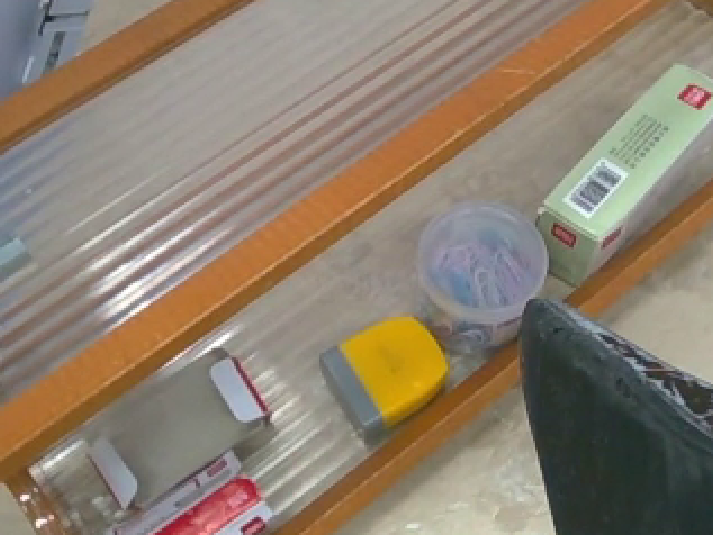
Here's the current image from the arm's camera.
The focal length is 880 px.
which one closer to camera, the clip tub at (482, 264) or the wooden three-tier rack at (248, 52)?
The wooden three-tier rack.

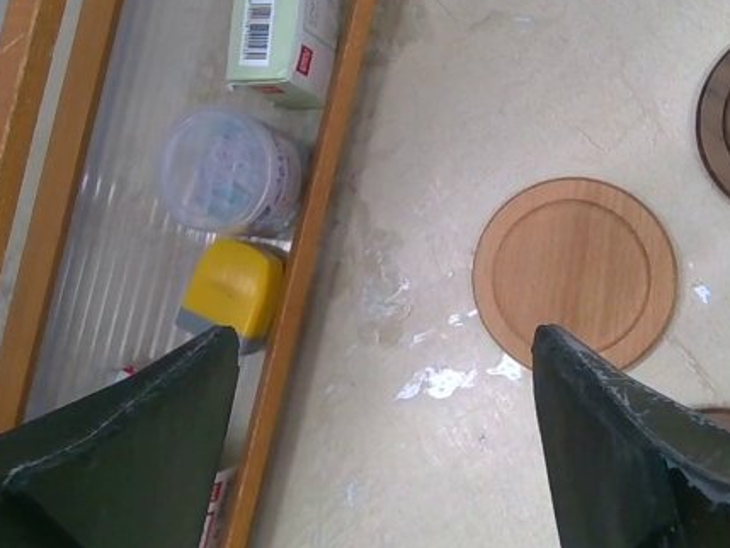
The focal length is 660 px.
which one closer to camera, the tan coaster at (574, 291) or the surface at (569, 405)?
The surface at (569, 405).

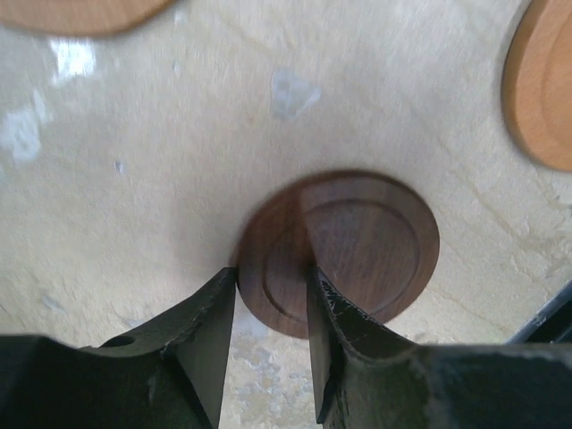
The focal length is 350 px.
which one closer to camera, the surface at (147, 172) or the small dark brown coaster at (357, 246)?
The surface at (147, 172).

